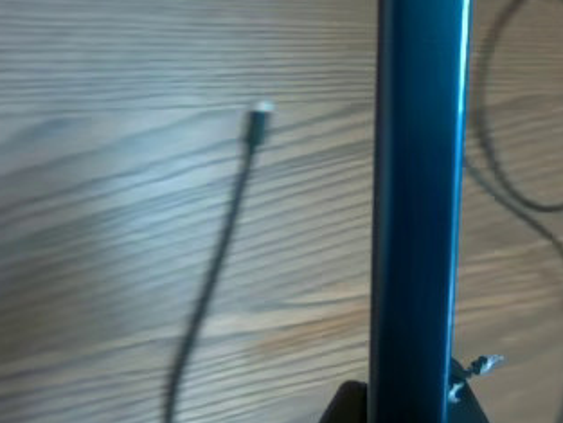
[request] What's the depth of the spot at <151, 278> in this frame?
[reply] 33.9 cm
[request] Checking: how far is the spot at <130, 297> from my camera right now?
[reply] 33.5 cm
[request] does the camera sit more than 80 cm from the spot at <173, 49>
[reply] no
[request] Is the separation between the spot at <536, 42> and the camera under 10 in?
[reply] no
